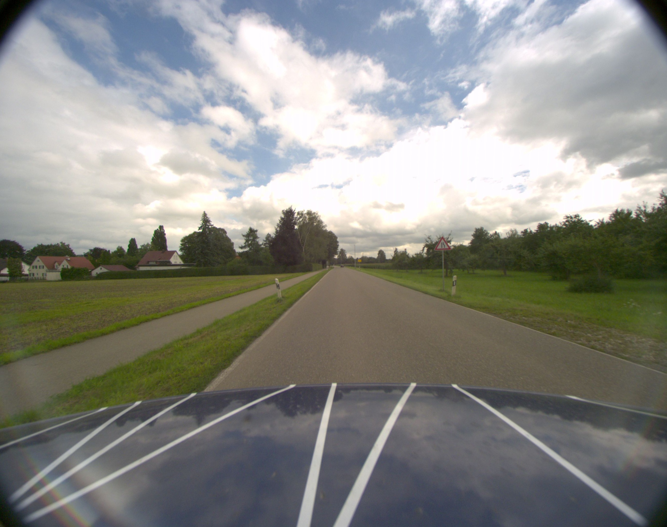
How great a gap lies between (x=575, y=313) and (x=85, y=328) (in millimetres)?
17818

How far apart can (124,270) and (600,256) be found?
108828mm

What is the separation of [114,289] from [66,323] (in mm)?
25031

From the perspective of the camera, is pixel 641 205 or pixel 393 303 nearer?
pixel 393 303

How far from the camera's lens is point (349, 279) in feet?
80.3

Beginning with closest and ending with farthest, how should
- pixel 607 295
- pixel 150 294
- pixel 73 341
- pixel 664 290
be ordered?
pixel 73 341, pixel 607 295, pixel 664 290, pixel 150 294

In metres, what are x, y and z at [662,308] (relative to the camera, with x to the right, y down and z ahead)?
(14.27, 1.86, 10.20)

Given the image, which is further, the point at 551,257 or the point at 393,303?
the point at 551,257

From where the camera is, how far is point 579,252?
15225 mm

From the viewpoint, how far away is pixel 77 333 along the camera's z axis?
8.62 metres

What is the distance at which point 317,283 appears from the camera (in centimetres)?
1994

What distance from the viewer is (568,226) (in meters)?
43.2

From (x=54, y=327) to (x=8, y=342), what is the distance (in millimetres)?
2402

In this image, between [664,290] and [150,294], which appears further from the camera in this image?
[150,294]

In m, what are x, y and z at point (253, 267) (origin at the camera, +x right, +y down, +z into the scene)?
(-25.04, 0.37, 72.06)

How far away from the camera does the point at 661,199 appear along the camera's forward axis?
2847 centimetres

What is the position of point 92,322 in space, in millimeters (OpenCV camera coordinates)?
(-11194, 2578, 10810)

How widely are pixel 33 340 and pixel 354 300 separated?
11578 millimetres

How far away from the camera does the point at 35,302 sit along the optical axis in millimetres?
19983

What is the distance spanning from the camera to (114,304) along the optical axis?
57.8 feet

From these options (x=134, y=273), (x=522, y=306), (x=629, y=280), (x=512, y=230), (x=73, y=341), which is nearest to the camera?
(x=73, y=341)

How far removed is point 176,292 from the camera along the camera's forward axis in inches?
973

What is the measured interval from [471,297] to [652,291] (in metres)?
17.8
